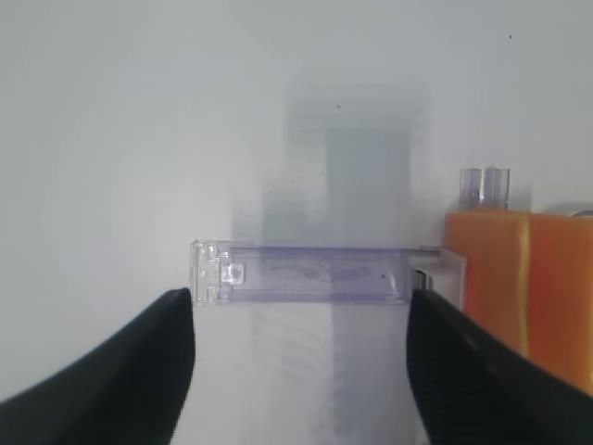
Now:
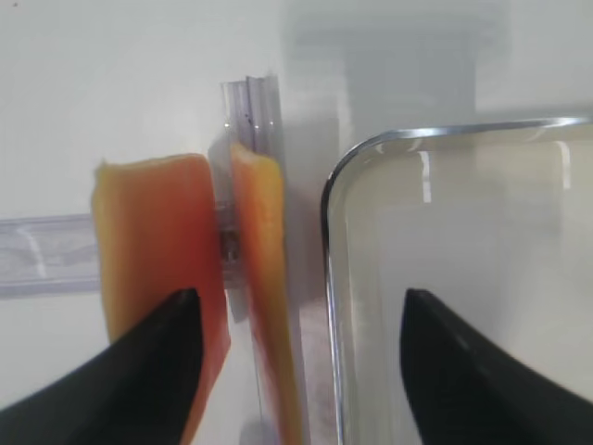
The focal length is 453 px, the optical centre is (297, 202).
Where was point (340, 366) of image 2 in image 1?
hidden
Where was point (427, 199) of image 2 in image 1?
hidden
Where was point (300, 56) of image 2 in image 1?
[512, 156]
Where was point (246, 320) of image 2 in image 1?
hidden
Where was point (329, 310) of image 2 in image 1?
hidden
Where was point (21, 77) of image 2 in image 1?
[328, 151]
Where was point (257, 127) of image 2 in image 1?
[479, 198]
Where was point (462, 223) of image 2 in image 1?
out of view
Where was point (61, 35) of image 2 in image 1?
[361, 128]
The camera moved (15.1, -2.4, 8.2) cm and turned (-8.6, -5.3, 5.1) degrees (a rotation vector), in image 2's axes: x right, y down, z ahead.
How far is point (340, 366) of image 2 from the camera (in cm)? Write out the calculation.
Match in image 1: hidden, so can't triangulate
Depth ≈ 20.7 cm
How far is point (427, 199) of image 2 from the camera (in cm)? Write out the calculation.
Match in image 1: hidden, so can't triangulate
Depth ≈ 19.3 cm
